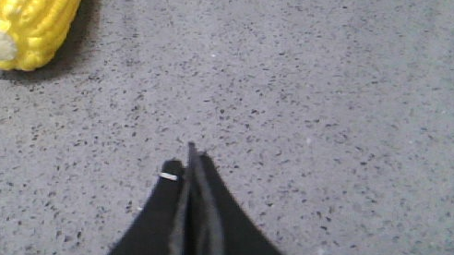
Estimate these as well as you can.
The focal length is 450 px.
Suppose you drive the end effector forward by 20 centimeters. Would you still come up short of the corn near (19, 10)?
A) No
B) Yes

A

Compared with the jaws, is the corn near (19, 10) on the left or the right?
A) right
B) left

B

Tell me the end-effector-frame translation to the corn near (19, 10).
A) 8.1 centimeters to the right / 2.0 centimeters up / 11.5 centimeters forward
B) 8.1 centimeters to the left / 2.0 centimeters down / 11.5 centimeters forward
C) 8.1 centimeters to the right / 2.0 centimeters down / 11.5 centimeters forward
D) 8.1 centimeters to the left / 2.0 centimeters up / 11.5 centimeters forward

D

